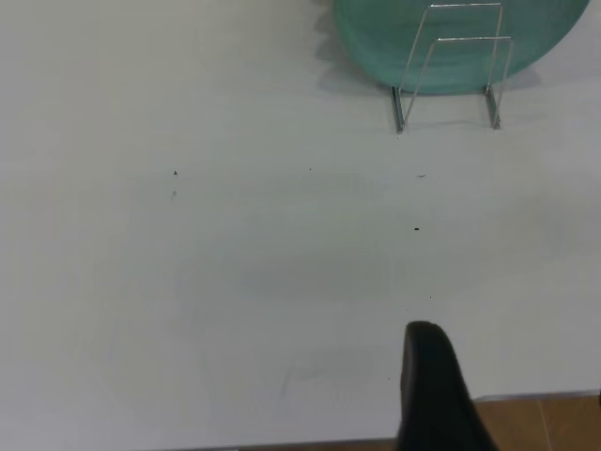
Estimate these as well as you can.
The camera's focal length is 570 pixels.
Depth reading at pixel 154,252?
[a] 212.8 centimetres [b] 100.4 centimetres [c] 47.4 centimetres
c
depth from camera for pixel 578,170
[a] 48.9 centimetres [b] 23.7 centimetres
a
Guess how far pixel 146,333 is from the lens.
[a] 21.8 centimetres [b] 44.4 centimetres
b
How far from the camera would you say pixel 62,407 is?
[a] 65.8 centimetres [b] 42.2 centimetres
b
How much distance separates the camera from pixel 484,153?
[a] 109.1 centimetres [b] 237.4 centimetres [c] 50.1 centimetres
c
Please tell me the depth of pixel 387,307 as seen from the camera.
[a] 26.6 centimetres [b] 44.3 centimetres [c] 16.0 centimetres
b
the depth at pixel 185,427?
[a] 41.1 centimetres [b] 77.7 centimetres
a
